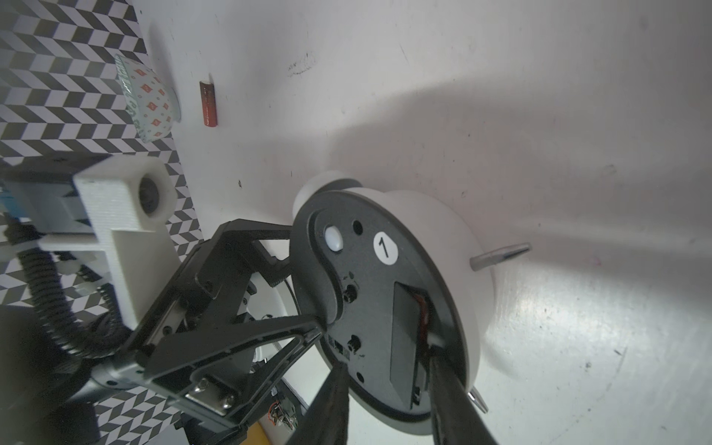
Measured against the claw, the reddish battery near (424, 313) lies right.
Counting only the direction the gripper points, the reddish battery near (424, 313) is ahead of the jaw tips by 0.008 meters.
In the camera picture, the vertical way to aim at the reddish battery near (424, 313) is up.
